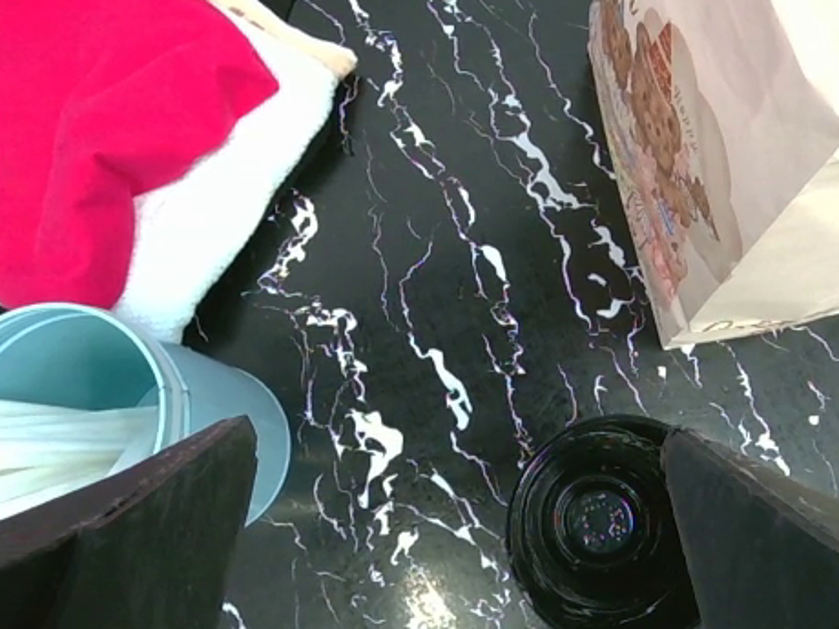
State whether the bag seen at (823, 79) appears left or right of the gripper. Reply in plain English.

Easy: right.

In the direction the fingers point, how far is the bag seen at (823, 79) ahead of the jaws? (Unit: centimetres) Round it. Reply in plain English.

About 8 cm along the axis.

